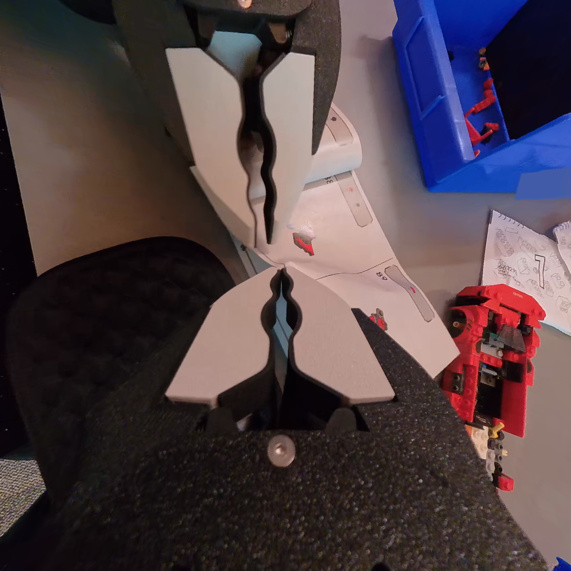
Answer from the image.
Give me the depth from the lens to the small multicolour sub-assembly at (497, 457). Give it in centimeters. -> 18.7 cm
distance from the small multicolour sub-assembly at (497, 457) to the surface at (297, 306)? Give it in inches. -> 8.8 in
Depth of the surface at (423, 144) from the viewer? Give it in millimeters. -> 227 mm
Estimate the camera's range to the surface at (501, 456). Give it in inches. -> 7.4 in
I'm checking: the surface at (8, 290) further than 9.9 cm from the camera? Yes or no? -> yes
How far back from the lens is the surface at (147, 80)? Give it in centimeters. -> 9.3 cm
